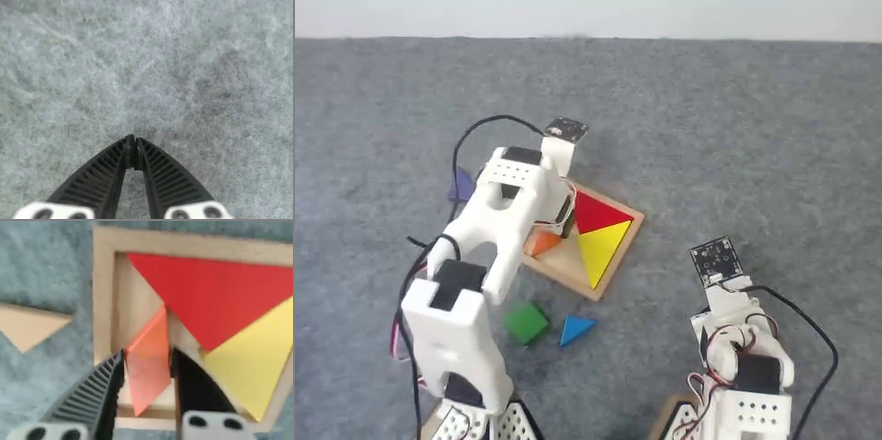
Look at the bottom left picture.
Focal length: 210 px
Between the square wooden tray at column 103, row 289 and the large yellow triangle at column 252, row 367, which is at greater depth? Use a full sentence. Seen from the camera, of the square wooden tray at column 103, row 289 and the large yellow triangle at column 252, row 367 the further one is the large yellow triangle.
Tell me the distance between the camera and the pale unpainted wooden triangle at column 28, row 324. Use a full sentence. By my estimate, the pale unpainted wooden triangle at column 28, row 324 is 4.4 in from the camera.
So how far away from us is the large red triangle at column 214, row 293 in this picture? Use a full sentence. By my estimate, the large red triangle at column 214, row 293 is 4.3 in from the camera.
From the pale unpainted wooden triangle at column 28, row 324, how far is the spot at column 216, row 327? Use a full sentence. The Euclidean distance from the pale unpainted wooden triangle at column 28, row 324 to the spot at column 216, row 327 measures 4.1 in.
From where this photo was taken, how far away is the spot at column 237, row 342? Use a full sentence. The depth of the spot at column 237, row 342 is 4.7 in.
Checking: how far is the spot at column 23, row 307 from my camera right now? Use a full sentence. The camera's distance to the spot at column 23, row 307 comes out to 4.4 in.
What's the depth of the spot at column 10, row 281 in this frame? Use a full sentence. In camera coordinates, the spot at column 10, row 281 has a depth of 4.3 in.
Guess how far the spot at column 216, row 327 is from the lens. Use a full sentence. The depth of the spot at column 216, row 327 is 4.6 in.
